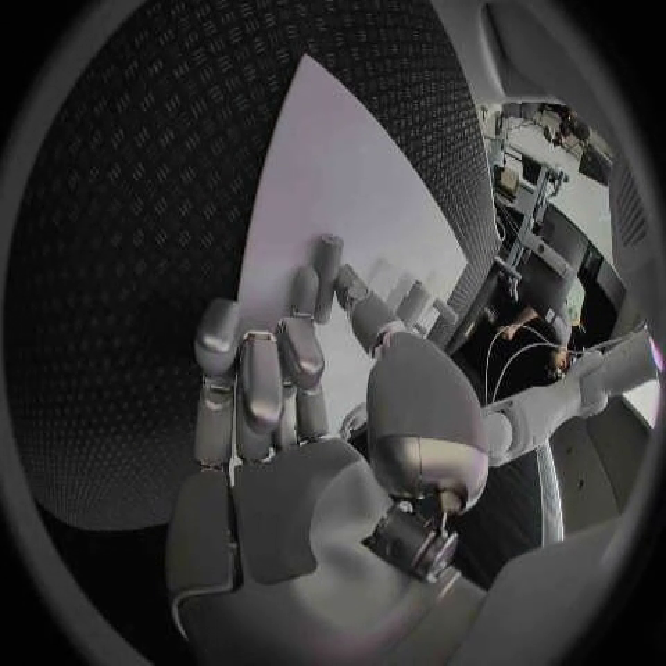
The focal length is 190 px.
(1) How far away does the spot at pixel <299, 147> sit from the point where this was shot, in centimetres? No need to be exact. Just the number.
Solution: 8
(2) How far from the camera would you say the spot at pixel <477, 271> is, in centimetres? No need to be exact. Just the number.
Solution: 41
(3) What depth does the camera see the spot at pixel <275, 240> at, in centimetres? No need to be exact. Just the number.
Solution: 10
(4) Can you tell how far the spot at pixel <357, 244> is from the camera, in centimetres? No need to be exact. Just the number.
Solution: 13
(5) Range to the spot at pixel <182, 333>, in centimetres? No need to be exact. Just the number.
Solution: 9
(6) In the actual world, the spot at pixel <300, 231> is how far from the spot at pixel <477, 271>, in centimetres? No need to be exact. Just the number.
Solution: 54
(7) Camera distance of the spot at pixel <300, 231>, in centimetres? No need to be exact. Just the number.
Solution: 10
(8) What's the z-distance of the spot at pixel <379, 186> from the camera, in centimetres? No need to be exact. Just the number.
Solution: 11
